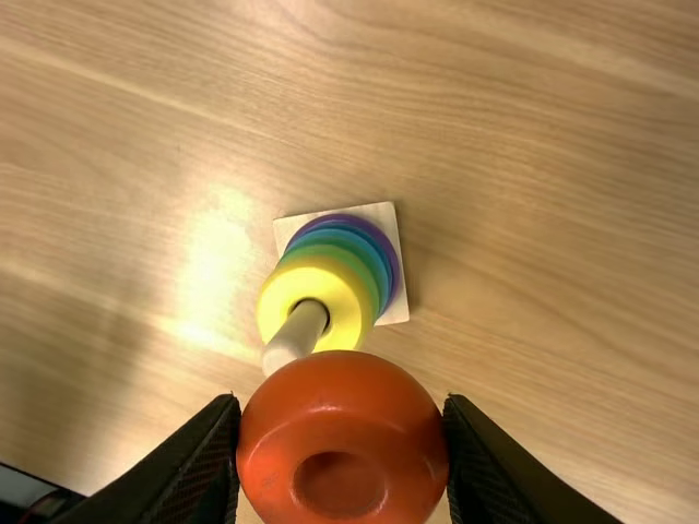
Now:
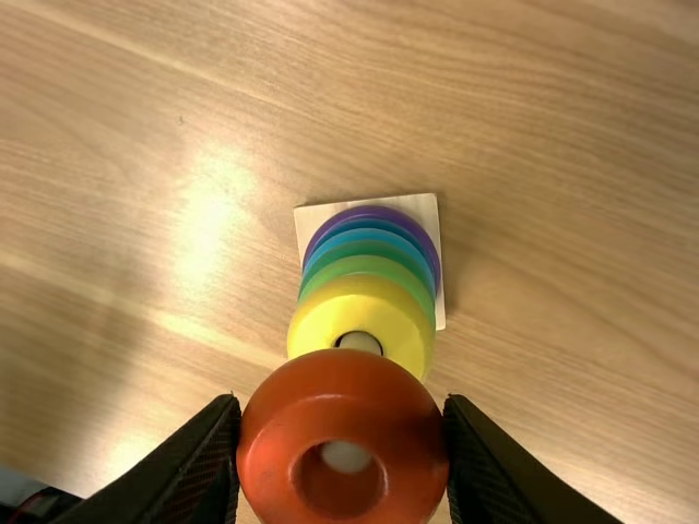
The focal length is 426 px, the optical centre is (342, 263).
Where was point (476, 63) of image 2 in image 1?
[423, 93]
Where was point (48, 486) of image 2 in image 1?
[57, 486]
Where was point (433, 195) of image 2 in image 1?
[390, 204]
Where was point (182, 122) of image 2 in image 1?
[179, 151]
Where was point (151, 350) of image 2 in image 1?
[153, 353]
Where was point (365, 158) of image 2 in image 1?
[334, 176]
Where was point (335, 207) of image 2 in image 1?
[308, 217]
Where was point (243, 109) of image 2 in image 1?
[229, 138]
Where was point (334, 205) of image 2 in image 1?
[307, 216]
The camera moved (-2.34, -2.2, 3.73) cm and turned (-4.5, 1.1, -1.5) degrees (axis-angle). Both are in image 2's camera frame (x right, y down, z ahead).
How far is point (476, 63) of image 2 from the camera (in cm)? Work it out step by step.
Same point in image 1: (423, 93)
Lens distortion: small
Corrected for the turn = (423, 93) rotated by (4.5, -1.1, 1.5) degrees = (422, 56)
Shift in x = 422 − 476 = -54 px
Pixels from centre = 422 − 342 = 80 px
Depth = (focal length × move right − pixels from centre × move ahead) ÷ shift = (426 × (-2.34) − 80 × 3.73) ÷ (-54) = (-996.84 − 298.4) ÷ (-54) = -1295.24 ÷ (-54) = 24.0 cm
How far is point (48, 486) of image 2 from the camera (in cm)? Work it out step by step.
Same point in image 1: (57, 486)
Lens distortion: small
Corrected for the turn = (57, 486) rotated by (4.5, -1.1, 1.5) degrees = (50, 440)
Shift in y = 440 − 486 = -46 px
Pixels from centre = 440 − 263 = 177 px
Depth = (focal length × move down − pixels from centre × move ahead) ÷ shift = (426 × (-2.2) − 177 × 3.73) ÷ (-46) = (-937.2 − 660.21) ÷ (-46) = -1597.41 ÷ (-46) = 34.7 cm
